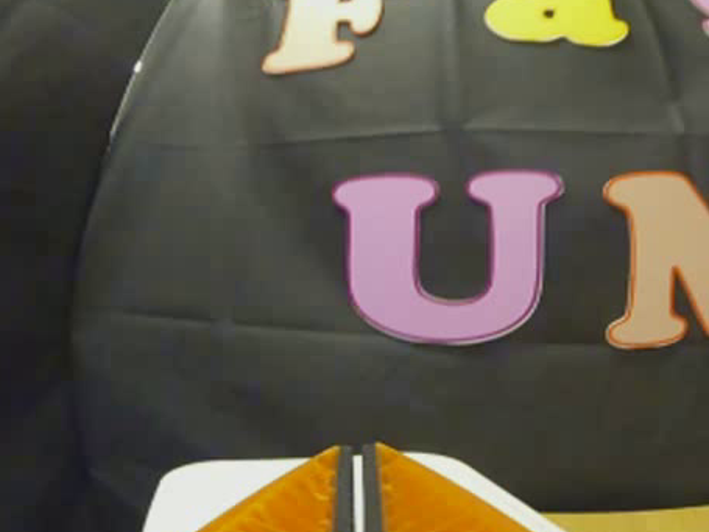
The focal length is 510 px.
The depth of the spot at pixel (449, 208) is 65.6 cm.
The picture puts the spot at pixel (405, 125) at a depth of 69.4 cm.
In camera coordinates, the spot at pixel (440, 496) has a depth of 10.6 cm.
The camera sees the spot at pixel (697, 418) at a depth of 52.6 cm.
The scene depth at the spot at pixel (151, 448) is 73.3 cm.
